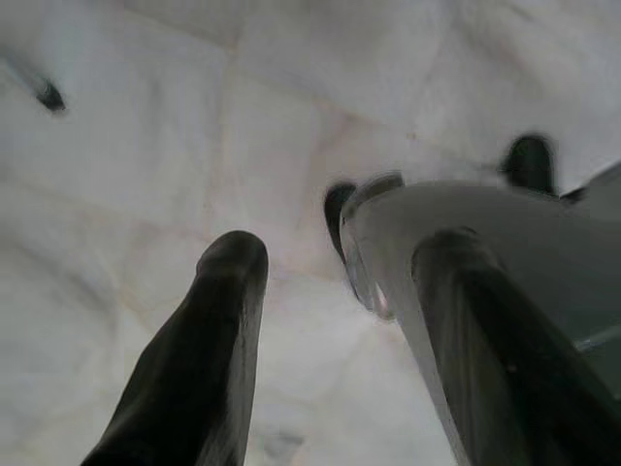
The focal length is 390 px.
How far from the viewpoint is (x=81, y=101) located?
1.810 feet

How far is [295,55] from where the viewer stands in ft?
1.740

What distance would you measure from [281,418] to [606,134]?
0.657 meters

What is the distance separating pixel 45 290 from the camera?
0.625m

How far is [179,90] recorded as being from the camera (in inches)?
21.42

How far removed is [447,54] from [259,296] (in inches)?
21.52

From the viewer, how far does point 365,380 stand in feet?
2.044

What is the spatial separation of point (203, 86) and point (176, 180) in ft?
0.455

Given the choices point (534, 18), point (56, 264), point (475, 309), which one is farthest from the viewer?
point (56, 264)

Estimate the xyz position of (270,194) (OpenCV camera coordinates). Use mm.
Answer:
(-60, -55, 568)

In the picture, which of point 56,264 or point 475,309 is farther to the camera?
point 56,264

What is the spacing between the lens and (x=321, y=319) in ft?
1.982

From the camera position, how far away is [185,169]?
56.7cm

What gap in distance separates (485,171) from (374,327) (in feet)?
0.938

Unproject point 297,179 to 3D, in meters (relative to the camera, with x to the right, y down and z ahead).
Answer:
(-0.020, -0.077, 0.562)

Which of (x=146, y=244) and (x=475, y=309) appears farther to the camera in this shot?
(x=146, y=244)

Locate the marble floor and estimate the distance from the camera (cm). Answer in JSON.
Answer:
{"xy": [147, 146], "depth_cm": 56.2}

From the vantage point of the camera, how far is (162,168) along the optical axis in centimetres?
56.8
